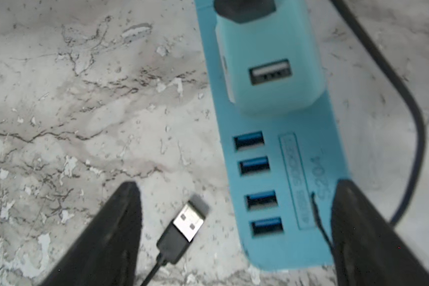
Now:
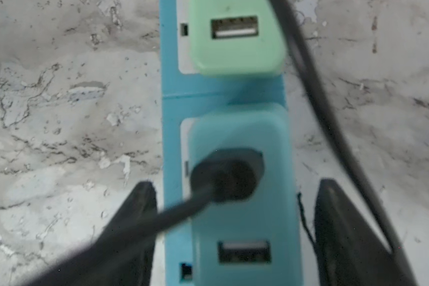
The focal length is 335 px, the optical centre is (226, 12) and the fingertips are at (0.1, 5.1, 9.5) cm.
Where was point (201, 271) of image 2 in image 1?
[238, 93]
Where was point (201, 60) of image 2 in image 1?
out of view
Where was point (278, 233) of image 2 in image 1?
[294, 51]
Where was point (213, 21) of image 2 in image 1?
out of view
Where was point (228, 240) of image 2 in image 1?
[256, 67]
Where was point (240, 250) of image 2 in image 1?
[267, 74]
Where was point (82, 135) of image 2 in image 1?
[139, 68]
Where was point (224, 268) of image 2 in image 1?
[256, 87]
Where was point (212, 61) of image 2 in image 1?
out of view
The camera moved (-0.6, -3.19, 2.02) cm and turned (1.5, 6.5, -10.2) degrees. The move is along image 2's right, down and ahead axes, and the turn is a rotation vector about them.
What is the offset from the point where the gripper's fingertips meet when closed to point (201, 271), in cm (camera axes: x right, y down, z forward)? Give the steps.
Same point in image 1: (238, 93)
Lens distortion: small
Without the rotation = (238, 93) rotated by (-1.5, -6.5, 10.2) degrees = (185, 100)
Disparity in y = 100 - 271 = -171 px
Pixels from centre = 100 - 12 = 88 px
Depth = (focal length * move down - pixels from centre * move ahead) / disparity = (335 * (-3.19) - 88 * 2.02) / (-171) = (-1068.65 - 177.76) / (-171) = -1246.41 / (-171) = 7.3 cm
Right of the camera ~ -0.6 cm
Down from the camera ~ 5.3 cm
Offset = (right, down, depth) - fingertips = (-0.6, 5.3, 7.3) - (0.1, 5.1, 9.5) = (-0.7, 0.2, -2.2) cm
Is that point where the fingertips would close? yes
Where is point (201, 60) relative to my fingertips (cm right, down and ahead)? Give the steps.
Same point in image 1: out of view, so can't triangulate
Depth ~ 8.7 cm
Right of the camera = (x - centre x) * depth / focal length = (201 - 226) * 8.7 / 335 = -0.6 cm
Down from the camera = (y - centre y) * depth / focal length = (60 - 12) * 8.7 / 335 = 1.2 cm
Offset = (right, down, depth) - fingertips = (-0.6, 1.2, 8.7) - (0.1, 5.1, 9.5) = (-0.7, -3.9, -0.8) cm
Is that point where the fingertips would close? no
